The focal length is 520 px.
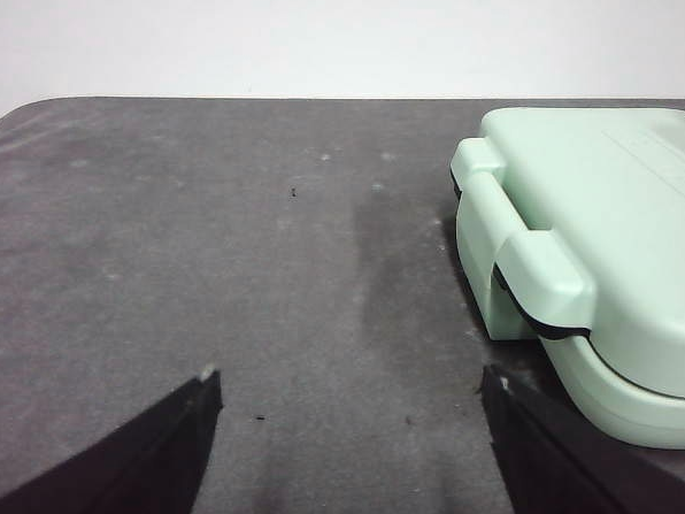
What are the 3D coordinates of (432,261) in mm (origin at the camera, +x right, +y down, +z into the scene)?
(64, 3, 369)

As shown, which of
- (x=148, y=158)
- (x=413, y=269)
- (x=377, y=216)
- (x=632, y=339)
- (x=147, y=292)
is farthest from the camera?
(x=148, y=158)

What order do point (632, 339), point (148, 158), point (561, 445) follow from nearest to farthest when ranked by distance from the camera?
point (561, 445) → point (632, 339) → point (148, 158)

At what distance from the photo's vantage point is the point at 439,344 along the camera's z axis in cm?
29.8

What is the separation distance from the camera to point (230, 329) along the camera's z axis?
1.009 feet

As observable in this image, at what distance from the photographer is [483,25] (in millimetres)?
651

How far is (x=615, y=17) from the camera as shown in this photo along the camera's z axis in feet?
2.137

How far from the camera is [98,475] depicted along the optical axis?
7.9 cm

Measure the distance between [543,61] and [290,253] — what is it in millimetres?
494

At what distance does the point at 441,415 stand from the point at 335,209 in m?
0.219

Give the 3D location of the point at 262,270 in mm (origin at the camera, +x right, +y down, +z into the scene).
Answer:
(-55, 9, 358)

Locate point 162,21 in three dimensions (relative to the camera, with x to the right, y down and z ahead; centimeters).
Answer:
(-21.5, -28.2, 63.3)

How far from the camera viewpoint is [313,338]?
0.989 feet

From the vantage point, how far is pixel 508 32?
2.156ft

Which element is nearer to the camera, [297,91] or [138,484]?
[138,484]

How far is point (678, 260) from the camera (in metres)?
0.215

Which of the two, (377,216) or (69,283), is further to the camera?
(377,216)

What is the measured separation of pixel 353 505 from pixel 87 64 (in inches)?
25.25

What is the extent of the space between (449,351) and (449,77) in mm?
493

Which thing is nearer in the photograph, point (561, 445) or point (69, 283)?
point (561, 445)

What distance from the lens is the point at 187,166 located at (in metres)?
0.500

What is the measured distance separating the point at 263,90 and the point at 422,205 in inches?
13.51

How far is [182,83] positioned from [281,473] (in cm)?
57.2
